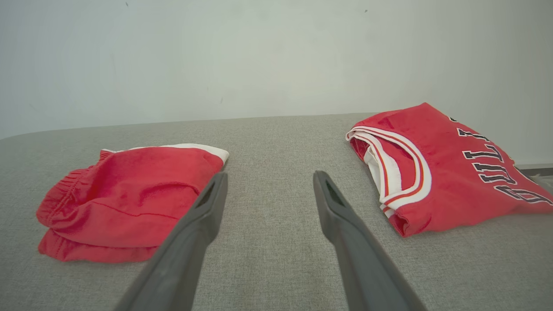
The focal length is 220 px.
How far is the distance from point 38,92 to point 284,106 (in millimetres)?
722

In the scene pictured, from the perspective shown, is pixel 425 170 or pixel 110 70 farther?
pixel 110 70

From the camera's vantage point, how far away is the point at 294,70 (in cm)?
59.8

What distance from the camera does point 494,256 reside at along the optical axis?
0.175 m

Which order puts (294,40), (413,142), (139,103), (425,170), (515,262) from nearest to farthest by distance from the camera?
(515,262), (425,170), (413,142), (294,40), (139,103)

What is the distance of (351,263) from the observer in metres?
0.065

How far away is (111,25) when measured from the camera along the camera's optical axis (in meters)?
0.545

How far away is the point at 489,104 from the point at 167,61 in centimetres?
94.0

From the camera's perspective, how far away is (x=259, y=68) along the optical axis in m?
0.596

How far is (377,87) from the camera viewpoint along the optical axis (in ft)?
2.024

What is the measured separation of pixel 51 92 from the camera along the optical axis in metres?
0.617

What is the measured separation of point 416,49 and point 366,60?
13.1 centimetres

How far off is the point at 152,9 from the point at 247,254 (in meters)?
0.619

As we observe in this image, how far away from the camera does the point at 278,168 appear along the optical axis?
28.6 centimetres

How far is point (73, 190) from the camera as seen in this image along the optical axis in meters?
0.197

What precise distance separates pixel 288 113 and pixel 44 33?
673 millimetres

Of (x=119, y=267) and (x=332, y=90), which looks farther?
(x=332, y=90)

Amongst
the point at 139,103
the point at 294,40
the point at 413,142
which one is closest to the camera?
the point at 413,142

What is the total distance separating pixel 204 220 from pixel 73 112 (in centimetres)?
83.0

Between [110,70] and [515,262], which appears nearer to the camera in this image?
[515,262]

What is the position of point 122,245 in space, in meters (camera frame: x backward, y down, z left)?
(-0.168, 0.073, 0.125)

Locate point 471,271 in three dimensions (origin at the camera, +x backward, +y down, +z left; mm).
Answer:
(-167, 97, -165)

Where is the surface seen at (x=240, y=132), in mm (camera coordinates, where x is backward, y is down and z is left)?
(-392, -41, 65)
